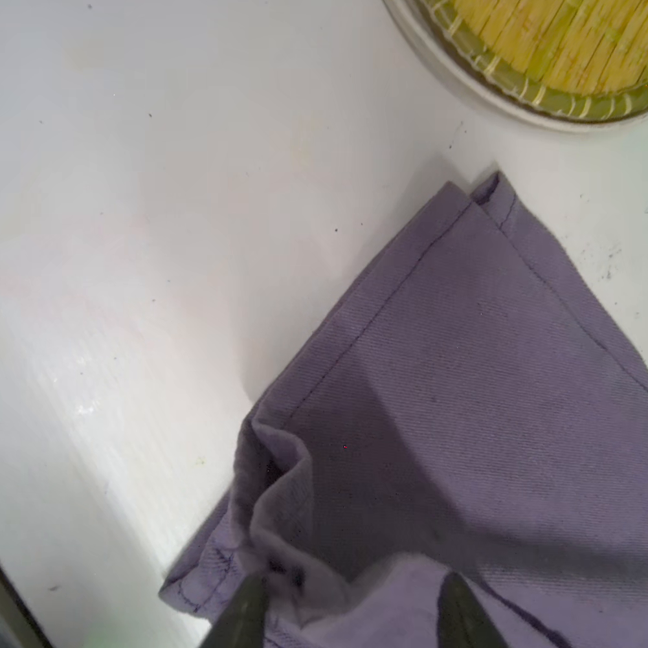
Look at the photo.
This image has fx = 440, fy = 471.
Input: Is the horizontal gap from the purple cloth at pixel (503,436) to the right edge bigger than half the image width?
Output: No
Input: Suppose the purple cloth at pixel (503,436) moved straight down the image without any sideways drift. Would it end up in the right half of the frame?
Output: Yes
